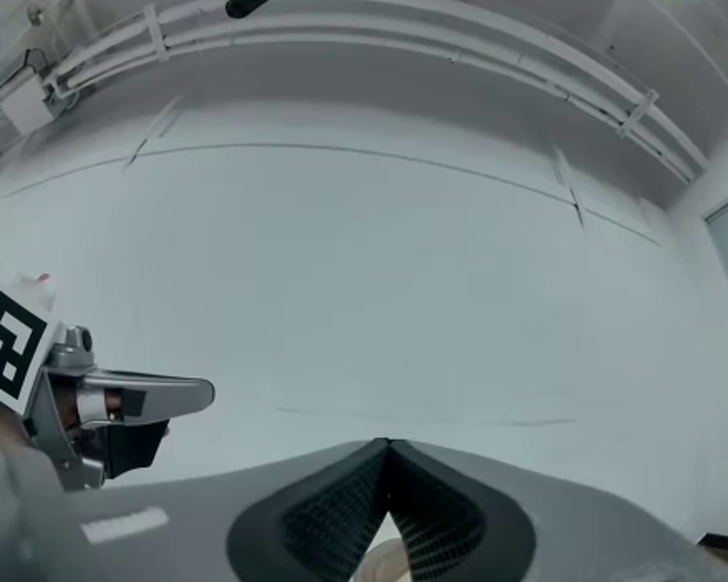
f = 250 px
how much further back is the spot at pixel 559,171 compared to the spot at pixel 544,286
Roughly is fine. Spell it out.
Three hundred twenty-six millimetres.

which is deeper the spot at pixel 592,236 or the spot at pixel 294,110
The spot at pixel 294,110.

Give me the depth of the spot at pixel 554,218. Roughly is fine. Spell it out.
Nine hundred seventy-three millimetres.

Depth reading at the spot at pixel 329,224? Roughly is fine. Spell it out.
Eight hundred eighty-nine millimetres.

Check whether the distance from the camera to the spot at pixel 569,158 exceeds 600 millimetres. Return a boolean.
True

